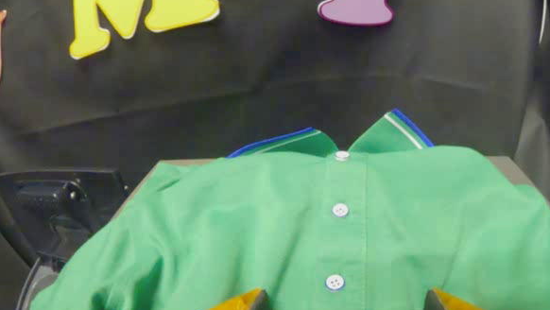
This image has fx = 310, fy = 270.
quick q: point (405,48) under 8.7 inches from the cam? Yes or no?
No.
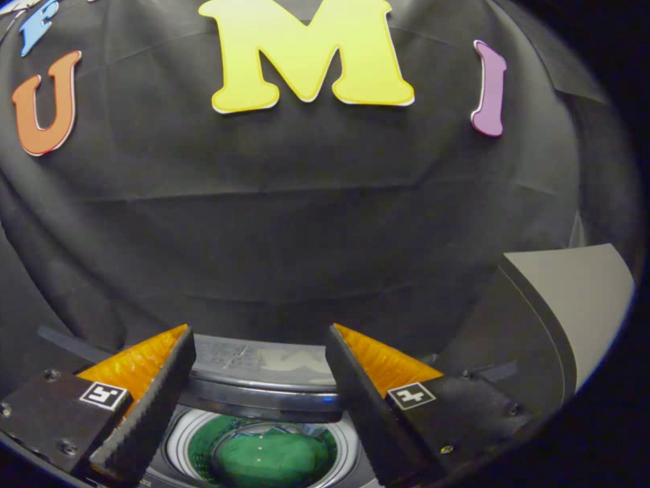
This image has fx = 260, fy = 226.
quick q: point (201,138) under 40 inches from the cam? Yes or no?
Yes.
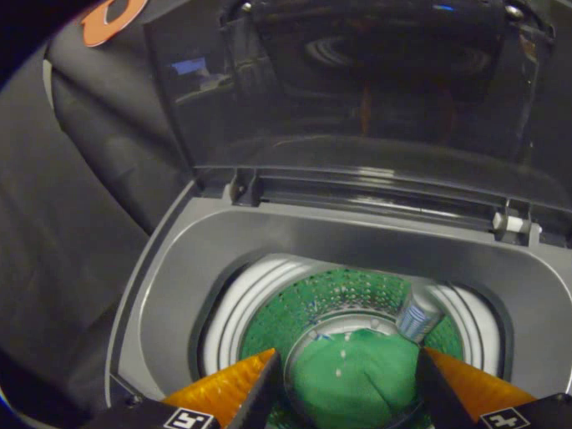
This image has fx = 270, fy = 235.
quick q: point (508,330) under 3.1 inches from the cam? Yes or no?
No.
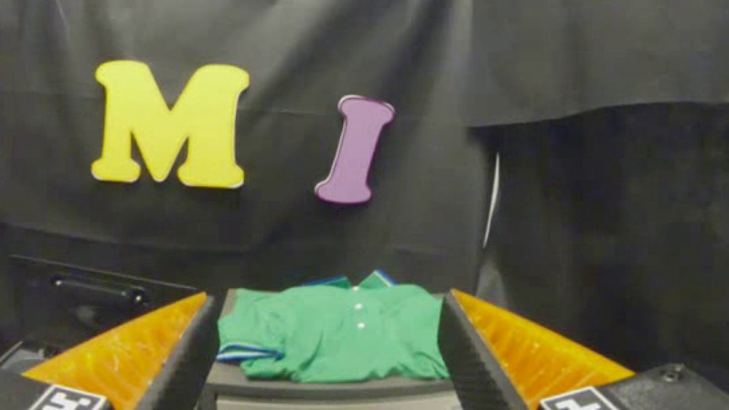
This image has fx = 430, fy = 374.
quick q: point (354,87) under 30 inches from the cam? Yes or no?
No.
